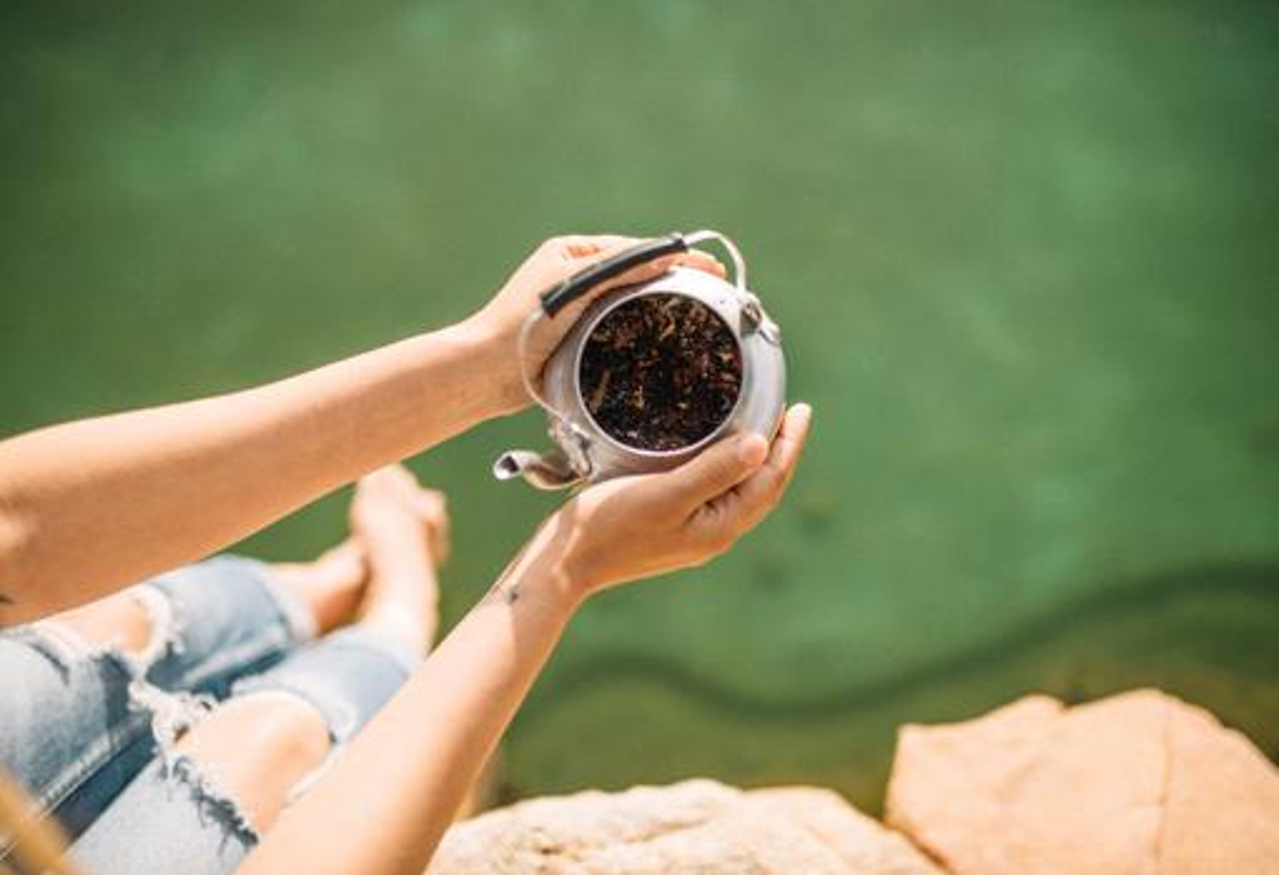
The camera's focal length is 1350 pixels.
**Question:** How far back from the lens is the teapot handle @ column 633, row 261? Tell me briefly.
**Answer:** The depth is 0.799 meters.

